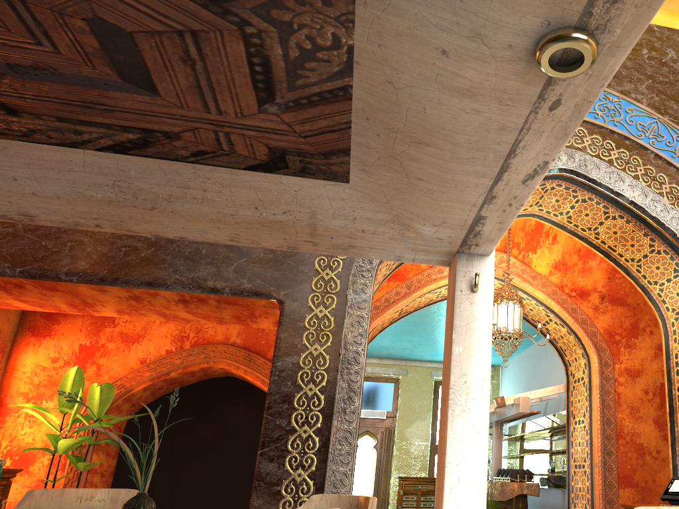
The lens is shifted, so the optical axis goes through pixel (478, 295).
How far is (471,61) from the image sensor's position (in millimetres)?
1698

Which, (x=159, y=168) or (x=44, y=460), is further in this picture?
(x=44, y=460)

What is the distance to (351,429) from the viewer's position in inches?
183

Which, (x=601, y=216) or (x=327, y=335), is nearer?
(x=327, y=335)

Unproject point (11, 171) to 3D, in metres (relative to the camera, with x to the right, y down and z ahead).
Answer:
(-2.04, -0.54, 2.47)

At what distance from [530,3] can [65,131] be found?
77.0 inches

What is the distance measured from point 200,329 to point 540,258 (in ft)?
16.7

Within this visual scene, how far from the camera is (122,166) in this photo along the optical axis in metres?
2.48

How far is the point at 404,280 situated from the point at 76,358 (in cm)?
439

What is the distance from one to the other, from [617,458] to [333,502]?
614cm

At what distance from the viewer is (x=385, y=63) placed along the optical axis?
180 cm

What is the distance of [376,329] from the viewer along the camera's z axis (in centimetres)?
884

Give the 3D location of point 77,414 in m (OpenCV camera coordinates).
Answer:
(-4.74, 1.43, 6.76)

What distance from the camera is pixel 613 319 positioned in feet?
30.2

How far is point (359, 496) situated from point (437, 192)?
181cm

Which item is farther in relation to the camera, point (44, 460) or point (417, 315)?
point (417, 315)

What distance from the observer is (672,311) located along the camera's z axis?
22.0 feet

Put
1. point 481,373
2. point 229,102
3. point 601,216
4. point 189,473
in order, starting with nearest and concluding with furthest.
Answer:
point 229,102
point 481,373
point 601,216
point 189,473

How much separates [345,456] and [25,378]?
17.3 feet

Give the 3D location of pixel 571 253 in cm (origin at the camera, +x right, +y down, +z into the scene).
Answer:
(154, -67, 911)

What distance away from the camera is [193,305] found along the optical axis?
5.17 meters

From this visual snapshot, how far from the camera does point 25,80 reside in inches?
77.6

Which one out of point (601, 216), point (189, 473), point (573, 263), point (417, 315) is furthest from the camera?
point (417, 315)
